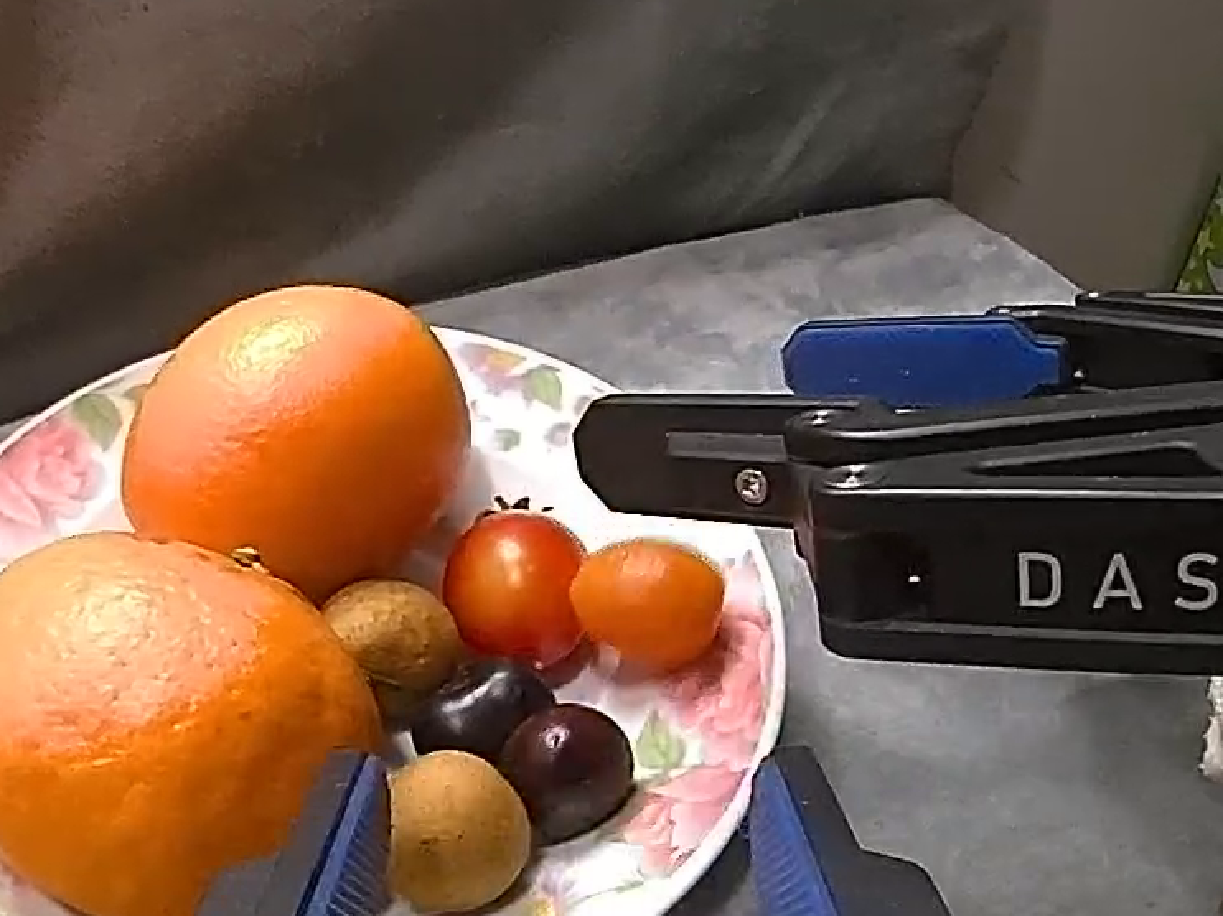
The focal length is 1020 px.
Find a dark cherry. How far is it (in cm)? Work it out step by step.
Pixel: (567, 760)
Edges: (541, 713), (599, 822)
Span in the image = √((599 − 541)² + (822 − 713)²) = 123 px
True span ≈ 2.1 cm
Distance = focal length × true span / span in the image = 1020 × 2.1 / 123 = 17.4 cm
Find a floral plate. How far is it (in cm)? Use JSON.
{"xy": [704, 724], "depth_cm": 18.0}
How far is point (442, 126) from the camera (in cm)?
29.2
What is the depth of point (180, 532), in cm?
17.9
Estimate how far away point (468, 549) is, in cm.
20.3
